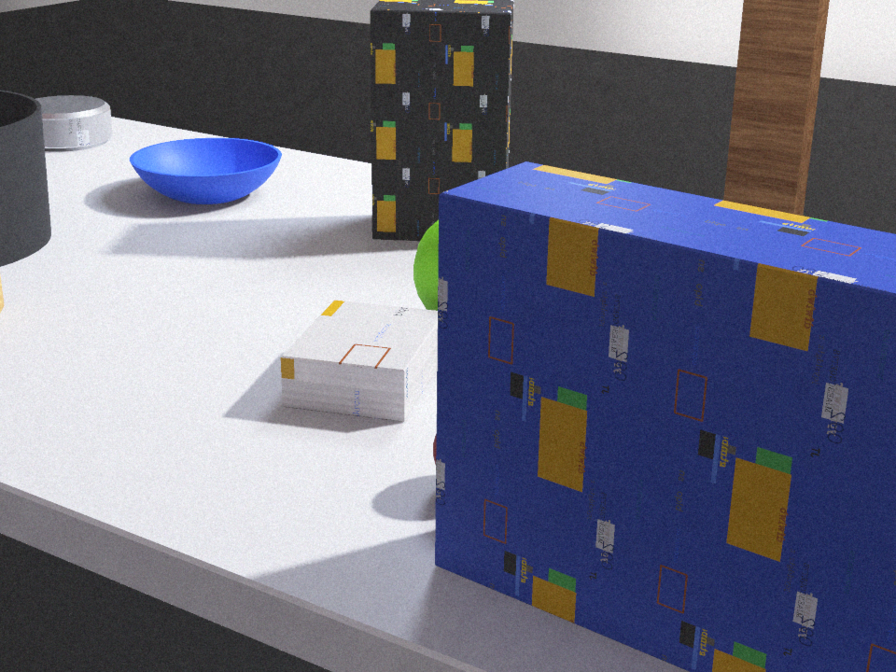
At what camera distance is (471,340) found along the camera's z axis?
0.499 metres

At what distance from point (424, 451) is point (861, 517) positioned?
0.268 metres

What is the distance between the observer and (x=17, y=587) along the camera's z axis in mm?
1723

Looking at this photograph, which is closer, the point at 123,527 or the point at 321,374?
the point at 123,527

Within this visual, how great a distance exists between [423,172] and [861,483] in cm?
56.0

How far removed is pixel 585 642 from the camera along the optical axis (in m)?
0.502

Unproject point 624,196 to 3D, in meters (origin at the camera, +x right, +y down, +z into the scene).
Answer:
(0.067, -0.053, 0.486)

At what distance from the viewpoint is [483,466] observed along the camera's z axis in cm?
51.6

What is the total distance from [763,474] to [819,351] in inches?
2.01

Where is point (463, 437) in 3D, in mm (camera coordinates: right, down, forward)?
(6, 41, 518)

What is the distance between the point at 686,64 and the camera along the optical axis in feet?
17.020

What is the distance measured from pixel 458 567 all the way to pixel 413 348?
0.578 ft

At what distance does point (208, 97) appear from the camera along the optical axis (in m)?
4.513

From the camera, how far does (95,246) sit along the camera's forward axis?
931mm

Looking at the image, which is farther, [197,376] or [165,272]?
[165,272]

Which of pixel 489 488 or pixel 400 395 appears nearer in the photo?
pixel 489 488

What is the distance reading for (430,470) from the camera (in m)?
0.629
